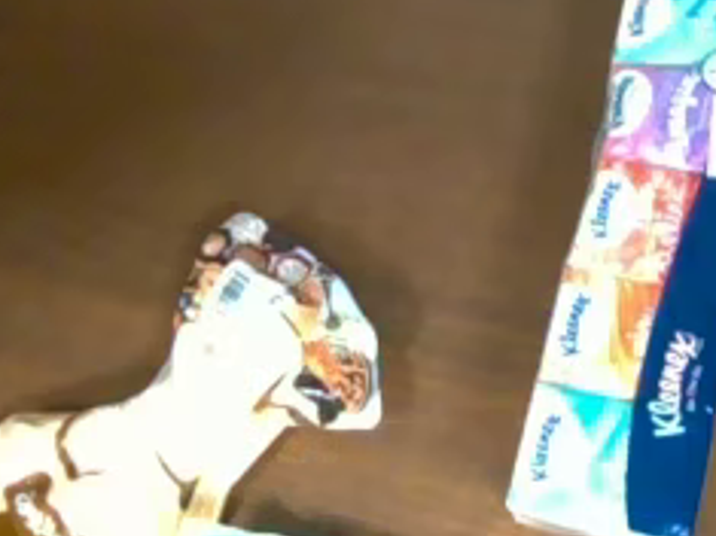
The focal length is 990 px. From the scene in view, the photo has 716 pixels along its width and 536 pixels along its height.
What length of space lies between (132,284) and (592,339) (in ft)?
0.870

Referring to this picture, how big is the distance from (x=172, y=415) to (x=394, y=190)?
0.536 ft

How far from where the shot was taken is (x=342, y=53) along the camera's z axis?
22.98 inches

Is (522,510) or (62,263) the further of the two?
(62,263)

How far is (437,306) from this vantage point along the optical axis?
499mm

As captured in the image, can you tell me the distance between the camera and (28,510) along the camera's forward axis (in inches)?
18.90

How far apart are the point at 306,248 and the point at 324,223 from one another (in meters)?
0.016

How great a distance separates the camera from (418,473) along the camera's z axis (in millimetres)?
467

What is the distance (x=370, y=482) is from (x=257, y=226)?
0.466 feet

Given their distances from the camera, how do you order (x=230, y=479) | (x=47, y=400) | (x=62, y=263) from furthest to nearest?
(x=62, y=263) → (x=47, y=400) → (x=230, y=479)

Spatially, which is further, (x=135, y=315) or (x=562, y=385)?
(x=135, y=315)

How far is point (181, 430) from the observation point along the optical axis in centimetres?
48.8

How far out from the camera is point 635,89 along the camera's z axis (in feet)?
1.475

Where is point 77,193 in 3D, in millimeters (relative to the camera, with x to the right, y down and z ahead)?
(-162, -44, 594)

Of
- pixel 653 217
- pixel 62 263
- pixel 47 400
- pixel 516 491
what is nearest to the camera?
pixel 516 491

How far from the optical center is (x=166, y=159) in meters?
0.587

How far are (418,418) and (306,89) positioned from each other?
21.1cm

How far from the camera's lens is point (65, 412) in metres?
0.534

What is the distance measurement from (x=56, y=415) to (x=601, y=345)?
0.271m

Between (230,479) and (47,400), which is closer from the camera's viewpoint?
(230,479)

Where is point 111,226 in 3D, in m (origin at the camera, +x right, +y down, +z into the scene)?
(-0.139, -0.024, 0.577)

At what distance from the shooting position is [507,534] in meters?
0.444

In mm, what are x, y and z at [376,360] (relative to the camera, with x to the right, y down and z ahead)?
(10, 44, 478)
